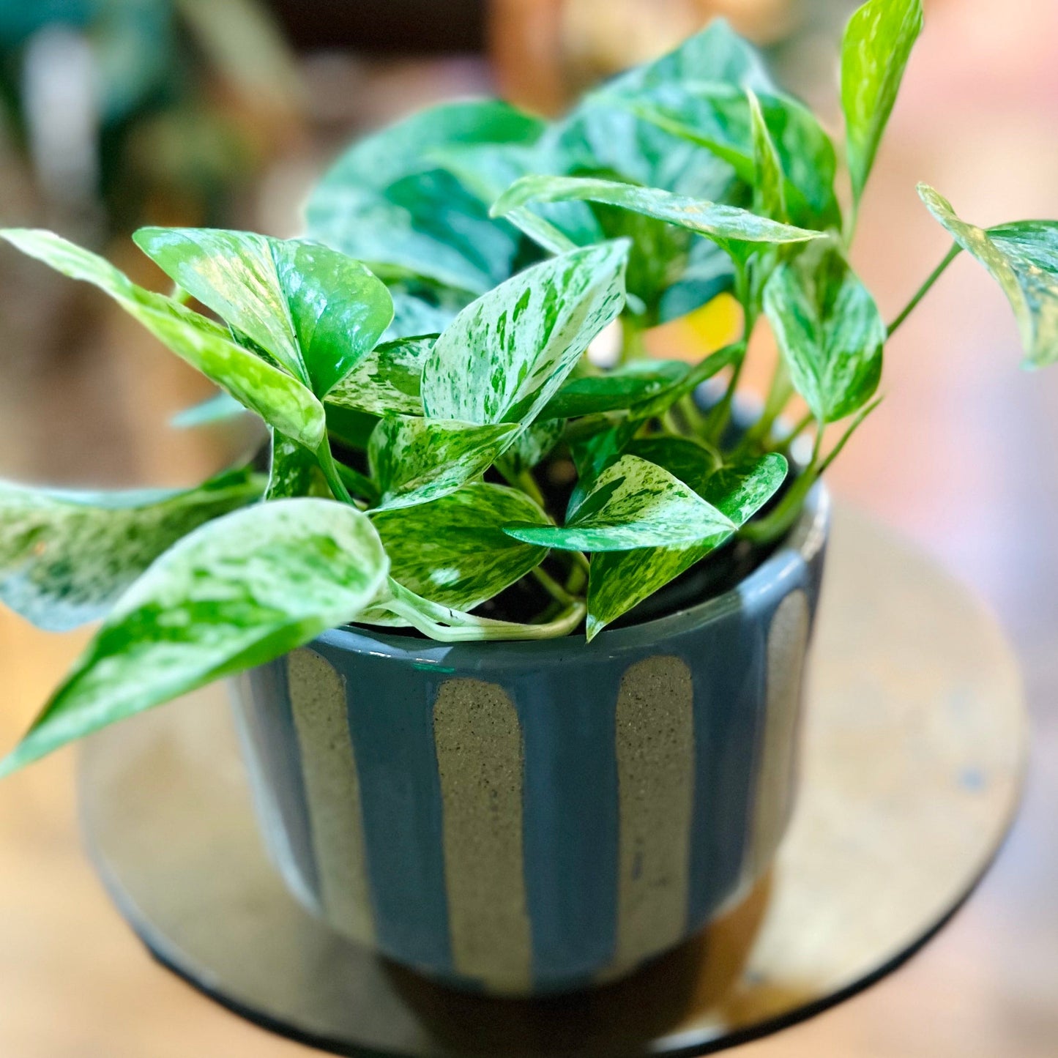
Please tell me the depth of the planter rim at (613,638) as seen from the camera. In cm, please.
48.2

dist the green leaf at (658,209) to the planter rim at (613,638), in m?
0.114

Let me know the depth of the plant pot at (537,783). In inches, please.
19.7

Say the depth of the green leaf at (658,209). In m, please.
0.440

